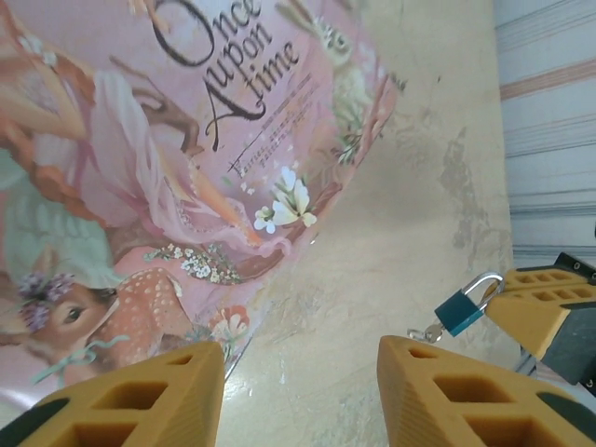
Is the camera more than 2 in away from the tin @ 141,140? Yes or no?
yes
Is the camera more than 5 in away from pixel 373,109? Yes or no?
yes
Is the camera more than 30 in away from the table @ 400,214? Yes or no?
no
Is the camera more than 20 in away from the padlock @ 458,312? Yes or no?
no
